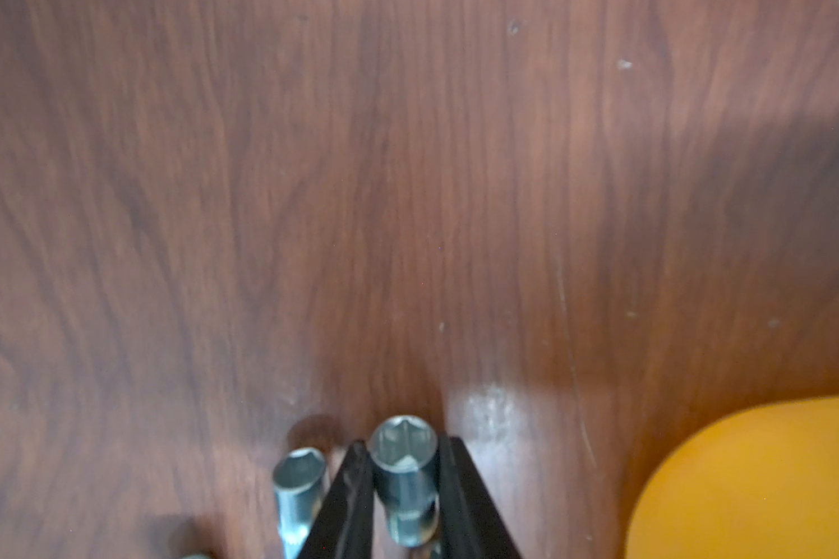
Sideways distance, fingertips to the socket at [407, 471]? Left by 0.001 metres.
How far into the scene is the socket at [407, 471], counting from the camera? Approx. 0.085 metres.
